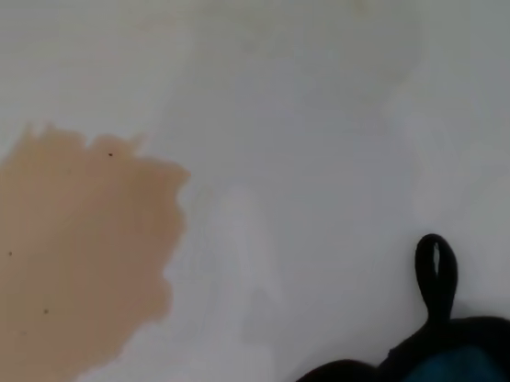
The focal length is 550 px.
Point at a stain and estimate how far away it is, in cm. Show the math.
Pixel: (84, 256)
Endpoints: (93, 140), (93, 367)
Span in the image = 367 - 140 = 227 px
True span ~ 9.4 cm
Depth = focal length * true span / span in the image = 550 * 9.4 / 227 = 22.8 cm
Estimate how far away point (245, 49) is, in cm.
25.0
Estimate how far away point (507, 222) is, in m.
0.23
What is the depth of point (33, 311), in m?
0.23
